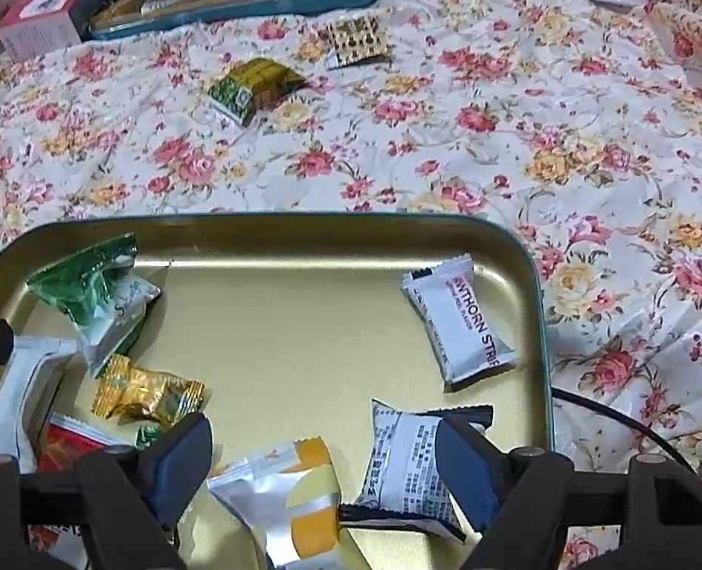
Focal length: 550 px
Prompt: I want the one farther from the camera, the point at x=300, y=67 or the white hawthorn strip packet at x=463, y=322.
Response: The point at x=300, y=67.

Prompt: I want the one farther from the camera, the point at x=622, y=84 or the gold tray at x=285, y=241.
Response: The point at x=622, y=84.

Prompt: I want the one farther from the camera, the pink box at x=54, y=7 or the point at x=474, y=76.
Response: The pink box at x=54, y=7.

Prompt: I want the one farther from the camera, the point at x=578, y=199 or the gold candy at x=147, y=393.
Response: The point at x=578, y=199.

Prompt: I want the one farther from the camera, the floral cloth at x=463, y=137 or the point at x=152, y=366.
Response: The floral cloth at x=463, y=137.

